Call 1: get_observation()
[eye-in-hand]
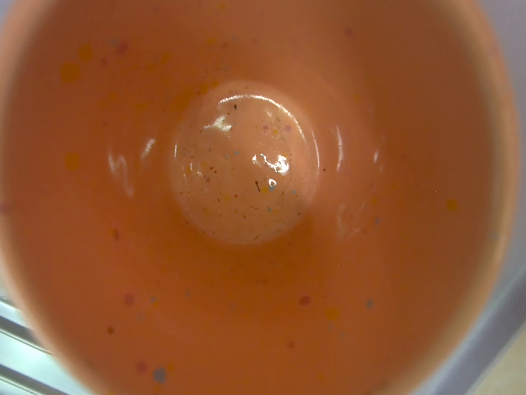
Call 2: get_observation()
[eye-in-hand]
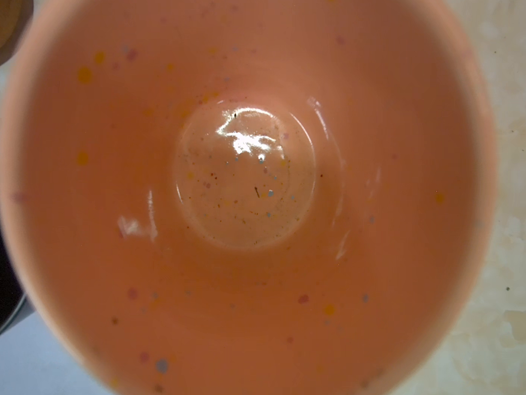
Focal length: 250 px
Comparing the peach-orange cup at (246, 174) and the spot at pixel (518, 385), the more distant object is the spot at pixel (518, 385).
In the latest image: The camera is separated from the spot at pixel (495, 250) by 23.4 centimeters.
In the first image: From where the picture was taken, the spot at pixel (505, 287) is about 16.2 centimeters away.
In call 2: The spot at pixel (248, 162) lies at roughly 12.5 centimeters from the camera.
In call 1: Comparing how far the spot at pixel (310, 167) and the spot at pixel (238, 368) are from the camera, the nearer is the spot at pixel (238, 368).
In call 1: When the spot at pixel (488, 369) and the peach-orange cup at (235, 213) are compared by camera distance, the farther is the spot at pixel (488, 369).
